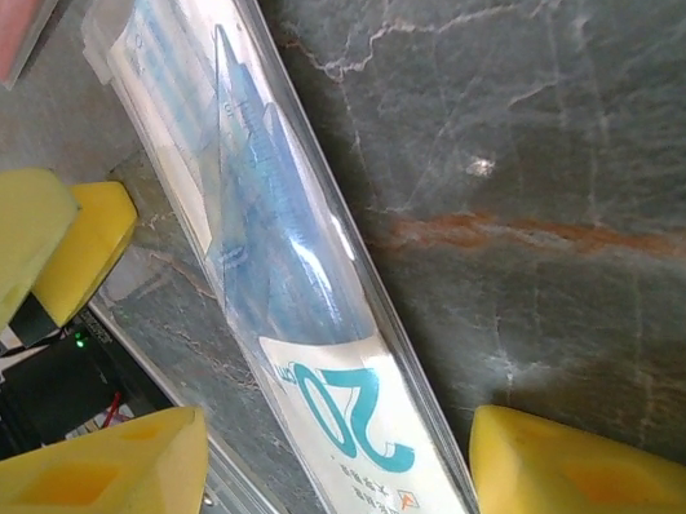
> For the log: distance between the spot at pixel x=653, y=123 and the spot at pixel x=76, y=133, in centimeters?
21.0 centimeters
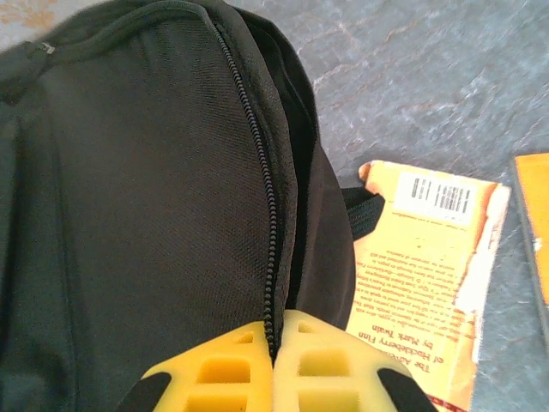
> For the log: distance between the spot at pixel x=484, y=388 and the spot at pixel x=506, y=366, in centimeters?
2.4 centimeters
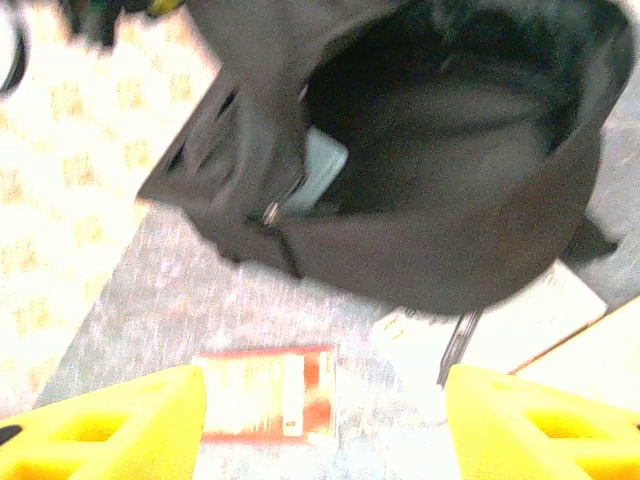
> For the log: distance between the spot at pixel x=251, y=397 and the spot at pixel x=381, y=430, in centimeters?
13.4 centimeters
